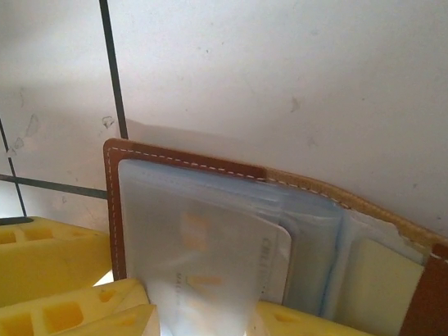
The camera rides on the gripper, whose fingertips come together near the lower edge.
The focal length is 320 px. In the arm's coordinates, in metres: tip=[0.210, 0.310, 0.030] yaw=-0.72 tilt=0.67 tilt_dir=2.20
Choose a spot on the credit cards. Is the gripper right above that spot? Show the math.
Credit cards: at (218, 247)
Spot straight below the gripper: (217, 307)
Offset right in the image: about 0.001 m
Offset up in the image: about 0.021 m
Image right, in the arm's axes = (cos(yaw), sin(yaw)) = (cos(-0.72), sin(-0.72)) = (0.752, -0.659)
Image up, in the arm's axes = (-sin(yaw), cos(yaw)) = (0.659, 0.752)
Move = offset right * image right + offset up * image up = 0.001 * (0.752, -0.659) + 0.021 * (0.659, 0.752) = (0.015, 0.015) m
Target = tip + move = (0.210, 0.310) + (0.015, 0.015) = (0.225, 0.325) m
Distance to move = sqrt(0.015^2 + 0.015^2) = 0.021 m
Lined up (within 0.02 m)? 0.021 >= 0.02, so no
